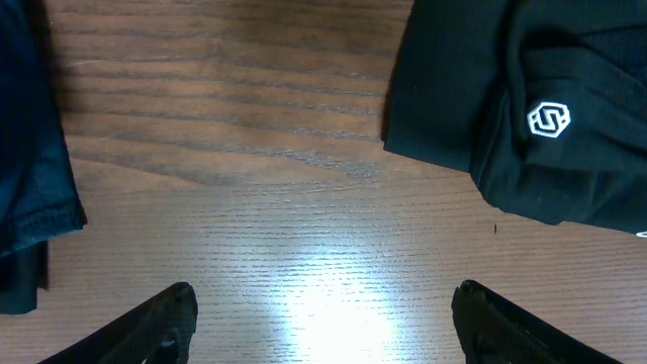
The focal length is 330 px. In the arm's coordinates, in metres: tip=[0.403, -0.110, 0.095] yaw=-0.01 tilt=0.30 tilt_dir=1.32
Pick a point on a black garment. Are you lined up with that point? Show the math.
Black garment: at (501, 56)
Spot straight below the gripper: (311, 210)
Gap right in the picture ≈ 0.104 m
Gap up in the picture ≈ 0.090 m
Picture right, in the arm's axes = (cos(yaw), sin(yaw)) = (cos(-0.01), sin(-0.01)) = (1.000, -0.010)
Picture up, in the arm's axes = (-sin(yaw), cos(yaw)) = (0.010, 1.000)
Move = gap right · picture right + gap up · picture up = 0.104 · (1.000, -0.010) + 0.090 · (0.010, 1.000) = (0.105, 0.089) m
Target = tip + move = (0.403, -0.110) + (0.105, 0.089) = (0.508, -0.021) m
Distance to move = √(0.105² + 0.089²) = 0.138 m
Lined up (within 0.02 m)? 0.138 ≥ 0.02, so no
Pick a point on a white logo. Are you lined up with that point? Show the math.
White logo: at (549, 116)
Spot straight below the gripper: (311, 210)
Gap right in the picture ≈ 0.113 m
Gap up in the picture ≈ 0.056 m
Picture right, in the arm's axes = (cos(yaw), sin(yaw)) = (cos(-0.01), sin(-0.01)) = (1.000, -0.010)
Picture up, in the arm's axes = (-sin(yaw), cos(yaw)) = (0.010, 1.000)
Move = gap right · picture right + gap up · picture up = 0.113 · (1.000, -0.010) + 0.056 · (0.010, 1.000) = (0.114, 0.055) m
Target = tip + move = (0.403, -0.110) + (0.114, 0.055) = (0.517, -0.055) m
Distance to move = √(0.114² + 0.055²) = 0.127 m
Lined up (within 0.02 m)? 0.127 ≥ 0.02, so no
